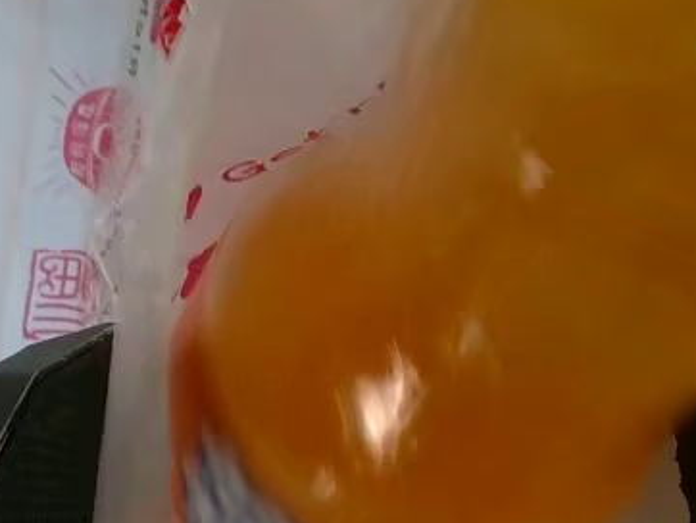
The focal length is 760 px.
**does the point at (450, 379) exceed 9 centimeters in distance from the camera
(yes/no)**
No

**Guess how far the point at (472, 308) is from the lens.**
~6.6 centimeters

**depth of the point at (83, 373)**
~7.9 centimeters

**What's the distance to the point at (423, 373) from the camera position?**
~6.7 centimeters

